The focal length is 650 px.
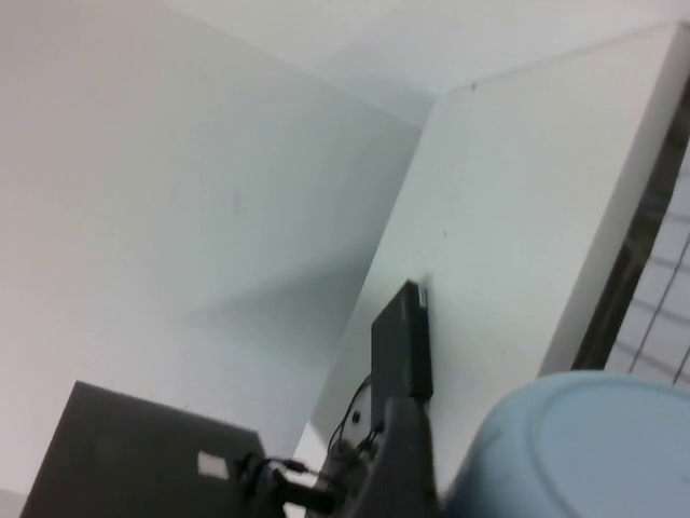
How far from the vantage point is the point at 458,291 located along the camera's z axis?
0.833m

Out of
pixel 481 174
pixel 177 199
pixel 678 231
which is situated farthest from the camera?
pixel 177 199

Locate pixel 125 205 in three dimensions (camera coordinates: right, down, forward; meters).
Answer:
(-0.376, -0.110, 1.168)

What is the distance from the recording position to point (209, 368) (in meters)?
1.293

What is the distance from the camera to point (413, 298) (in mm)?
965

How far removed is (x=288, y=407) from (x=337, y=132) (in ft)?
1.873

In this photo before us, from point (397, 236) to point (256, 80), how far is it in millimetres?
382

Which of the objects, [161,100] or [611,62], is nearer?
[611,62]

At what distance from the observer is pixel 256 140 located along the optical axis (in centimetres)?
119.6

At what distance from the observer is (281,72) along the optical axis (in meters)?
1.177

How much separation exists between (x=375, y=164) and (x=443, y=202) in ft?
1.066

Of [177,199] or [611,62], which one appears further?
[177,199]

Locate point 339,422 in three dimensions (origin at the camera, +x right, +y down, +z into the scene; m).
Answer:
(0.005, 0.277, 1.159)

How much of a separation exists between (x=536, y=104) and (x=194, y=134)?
2.031 ft

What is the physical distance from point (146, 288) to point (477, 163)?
0.658 metres

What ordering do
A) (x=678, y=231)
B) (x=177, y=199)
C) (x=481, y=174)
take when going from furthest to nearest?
1. (x=177, y=199)
2. (x=481, y=174)
3. (x=678, y=231)

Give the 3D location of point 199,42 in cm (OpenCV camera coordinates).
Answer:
(-23.5, -38.8, 113.2)

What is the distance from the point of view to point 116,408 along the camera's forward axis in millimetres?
1088

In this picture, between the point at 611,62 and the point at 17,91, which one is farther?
the point at 17,91

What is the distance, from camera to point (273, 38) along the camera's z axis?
3.585 ft

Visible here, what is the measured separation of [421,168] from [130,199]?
1.691ft

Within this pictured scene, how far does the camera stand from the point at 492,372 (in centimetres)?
70.5

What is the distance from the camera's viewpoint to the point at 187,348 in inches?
49.97
